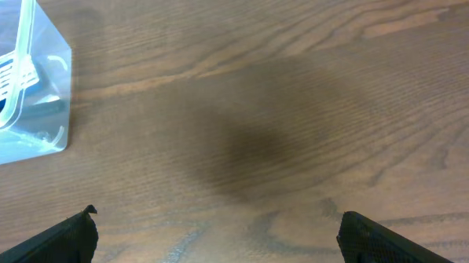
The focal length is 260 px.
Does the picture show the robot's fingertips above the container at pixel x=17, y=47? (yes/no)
no
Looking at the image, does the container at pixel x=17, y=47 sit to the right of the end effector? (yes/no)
no
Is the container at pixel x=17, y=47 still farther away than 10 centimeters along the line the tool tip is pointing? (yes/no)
yes
